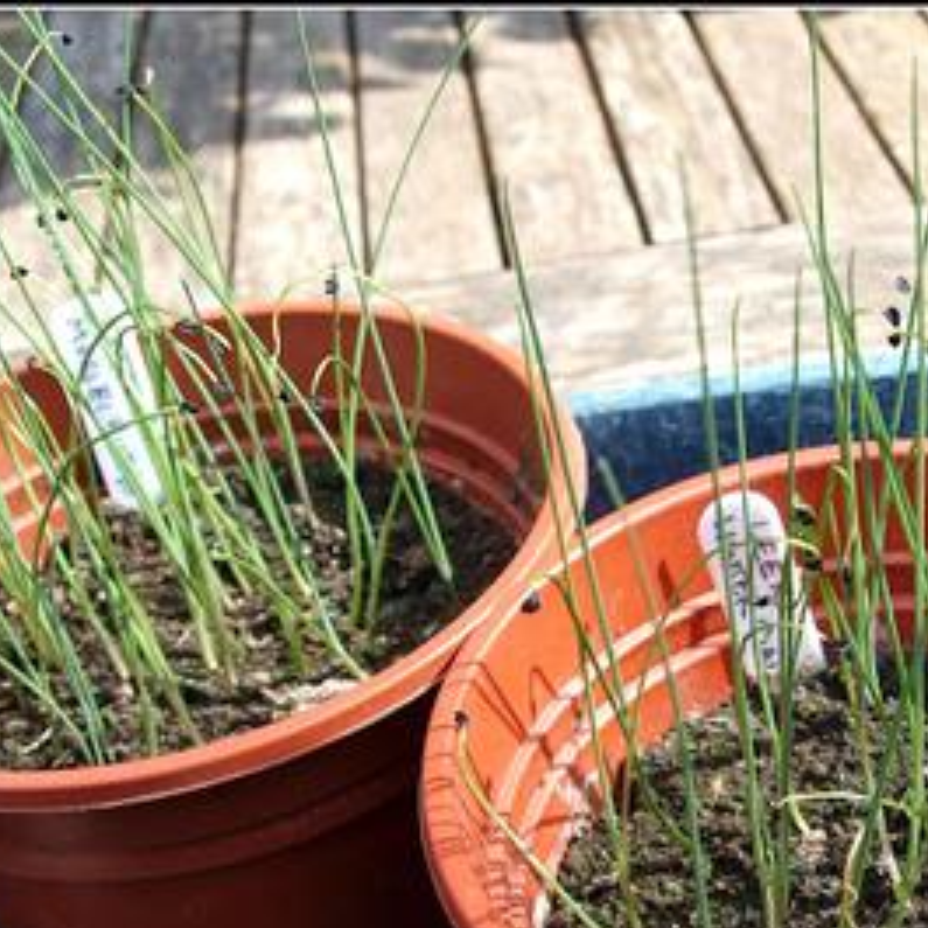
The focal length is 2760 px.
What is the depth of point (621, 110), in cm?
82.2
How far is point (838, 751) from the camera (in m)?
0.492
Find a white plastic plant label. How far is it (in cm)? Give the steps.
Pixel: (110, 390)
Edge pixels: (85, 295), (138, 506)
Span in pixels = √((138 - 85)² + (506 - 295)²) = 218 px
True span ≈ 4.2 cm
Distance = focal length × true span / span in pixels = 2760 × 4.2 / 218 = 53.2 cm
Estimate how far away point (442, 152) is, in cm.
80.7
